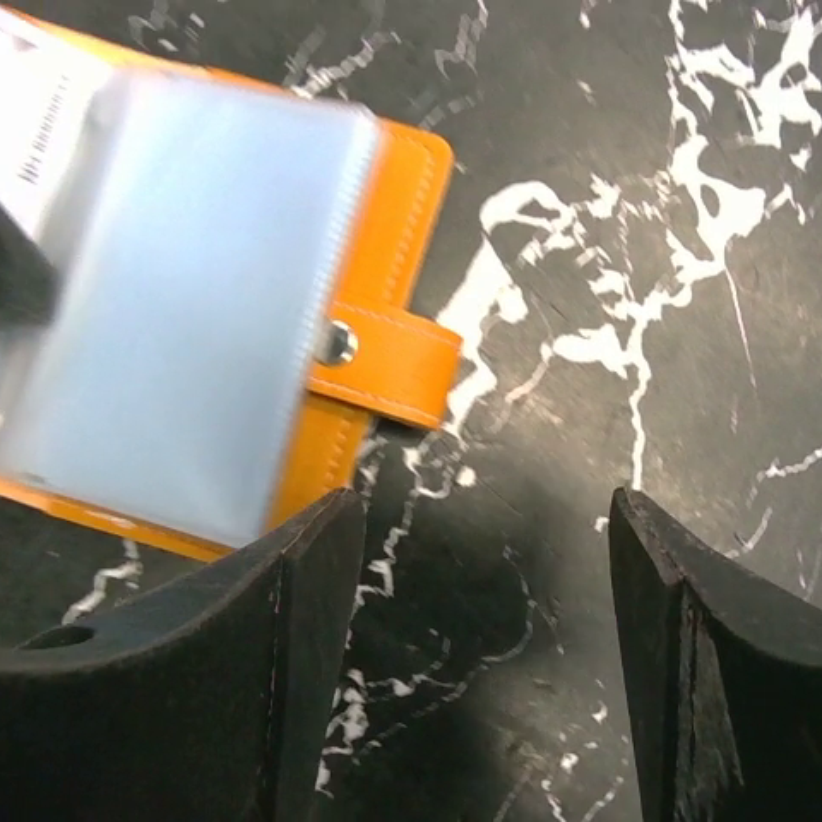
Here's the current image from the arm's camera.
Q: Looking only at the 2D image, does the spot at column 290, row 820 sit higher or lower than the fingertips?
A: Lower.
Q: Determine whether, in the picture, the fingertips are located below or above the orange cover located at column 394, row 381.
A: Below.
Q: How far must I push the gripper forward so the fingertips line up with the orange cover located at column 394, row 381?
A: Approx. 27 mm.
